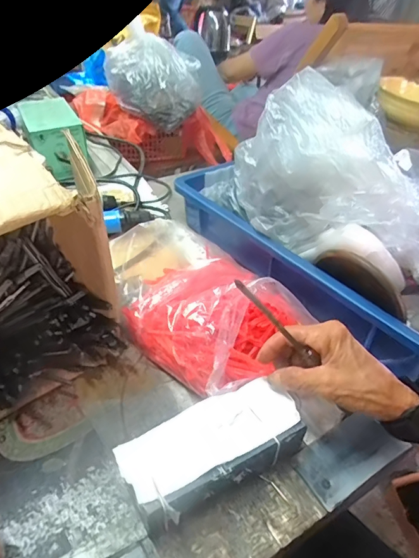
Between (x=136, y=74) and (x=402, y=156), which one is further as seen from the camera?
(x=136, y=74)

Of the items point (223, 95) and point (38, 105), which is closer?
point (38, 105)

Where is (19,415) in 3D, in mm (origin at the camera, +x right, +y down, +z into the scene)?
(-185, 133, 392)

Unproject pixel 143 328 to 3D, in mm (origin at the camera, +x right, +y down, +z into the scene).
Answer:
(-73, 54, 446)

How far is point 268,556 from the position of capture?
313mm

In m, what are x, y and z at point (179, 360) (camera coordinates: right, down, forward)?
(-0.030, 0.082, 0.408)

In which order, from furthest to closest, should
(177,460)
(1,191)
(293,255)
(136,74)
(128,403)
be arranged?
(136,74), (293,255), (128,403), (177,460), (1,191)

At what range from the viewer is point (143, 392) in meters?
0.417

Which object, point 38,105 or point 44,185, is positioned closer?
point 44,185

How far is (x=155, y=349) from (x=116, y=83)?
702 millimetres

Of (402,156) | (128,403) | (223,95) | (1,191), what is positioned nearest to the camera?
(1,191)

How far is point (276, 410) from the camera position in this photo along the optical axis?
13.96 inches

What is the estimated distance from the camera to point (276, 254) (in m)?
0.485

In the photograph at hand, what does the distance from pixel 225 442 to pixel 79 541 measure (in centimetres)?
13.4

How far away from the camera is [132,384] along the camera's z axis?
0.423 m

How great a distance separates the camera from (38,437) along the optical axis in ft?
1.233

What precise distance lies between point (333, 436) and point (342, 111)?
1.061 ft

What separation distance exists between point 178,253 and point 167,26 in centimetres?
180.6

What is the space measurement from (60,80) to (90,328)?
2.821 feet

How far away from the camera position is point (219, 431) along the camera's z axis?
341 mm

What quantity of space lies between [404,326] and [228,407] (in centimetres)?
18.9

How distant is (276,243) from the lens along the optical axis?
48.8 centimetres

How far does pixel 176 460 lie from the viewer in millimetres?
320
